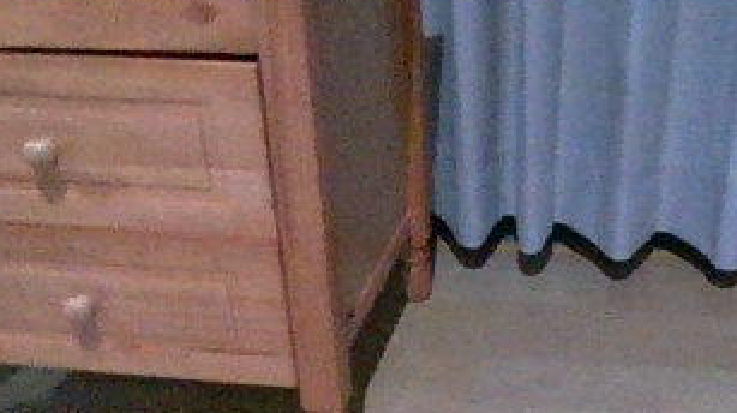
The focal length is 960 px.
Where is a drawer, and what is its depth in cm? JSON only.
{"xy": [42, 138], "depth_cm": 76.8}
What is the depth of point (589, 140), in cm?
116.1
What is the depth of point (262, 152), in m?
0.754
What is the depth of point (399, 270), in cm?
122.6
